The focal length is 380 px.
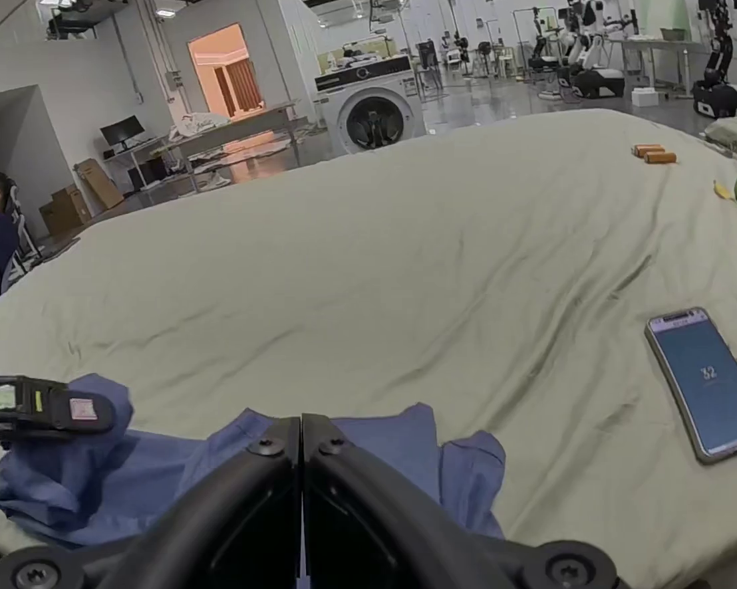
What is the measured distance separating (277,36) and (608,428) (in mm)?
7417

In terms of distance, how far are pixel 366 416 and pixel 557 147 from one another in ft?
2.51

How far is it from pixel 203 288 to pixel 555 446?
1.744ft

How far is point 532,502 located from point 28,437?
38.2 cm

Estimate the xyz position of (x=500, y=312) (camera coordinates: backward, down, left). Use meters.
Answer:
(-0.385, 0.021, -0.139)

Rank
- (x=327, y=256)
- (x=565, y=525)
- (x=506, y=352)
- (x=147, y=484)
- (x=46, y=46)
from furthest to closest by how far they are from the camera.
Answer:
(x=46, y=46), (x=327, y=256), (x=506, y=352), (x=147, y=484), (x=565, y=525)

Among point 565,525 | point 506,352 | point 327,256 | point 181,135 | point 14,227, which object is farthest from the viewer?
point 181,135

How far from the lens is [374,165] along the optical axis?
952 mm

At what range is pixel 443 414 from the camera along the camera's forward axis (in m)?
0.30

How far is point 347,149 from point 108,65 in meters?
6.05

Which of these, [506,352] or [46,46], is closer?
[506,352]

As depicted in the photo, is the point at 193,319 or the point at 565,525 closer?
the point at 565,525

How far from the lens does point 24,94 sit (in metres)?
3.41

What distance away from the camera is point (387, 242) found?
567mm

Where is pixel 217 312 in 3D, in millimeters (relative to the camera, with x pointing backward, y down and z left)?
(-500, 28, 211)

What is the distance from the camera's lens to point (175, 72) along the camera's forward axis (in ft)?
18.68

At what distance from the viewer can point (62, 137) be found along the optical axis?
157.87 inches

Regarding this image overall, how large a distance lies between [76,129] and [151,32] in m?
2.49

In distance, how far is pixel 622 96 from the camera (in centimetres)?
369.8

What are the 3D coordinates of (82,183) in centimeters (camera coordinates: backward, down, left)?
(-445.5, -163.6, 433.0)

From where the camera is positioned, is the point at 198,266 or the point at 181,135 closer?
the point at 198,266

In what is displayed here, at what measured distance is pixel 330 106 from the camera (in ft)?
6.80

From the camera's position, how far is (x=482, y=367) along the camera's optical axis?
0.33 m
